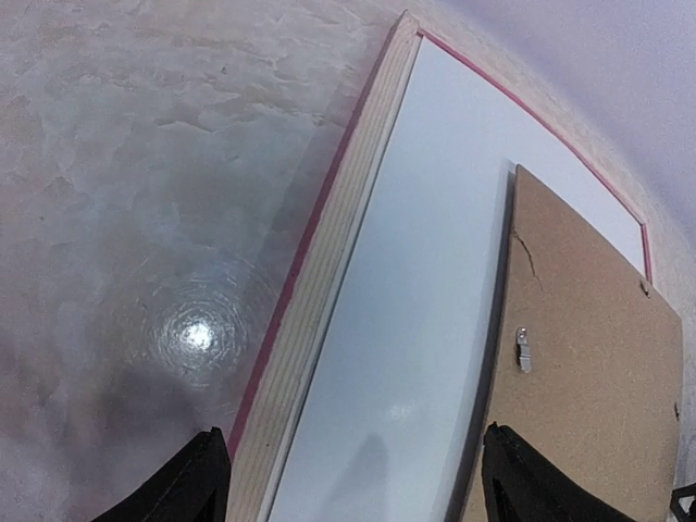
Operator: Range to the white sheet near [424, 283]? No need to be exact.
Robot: 19 cm
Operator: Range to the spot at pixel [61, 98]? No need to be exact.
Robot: 14 cm
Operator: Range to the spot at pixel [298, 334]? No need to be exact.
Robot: 16 cm
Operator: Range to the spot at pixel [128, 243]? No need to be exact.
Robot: 14 cm
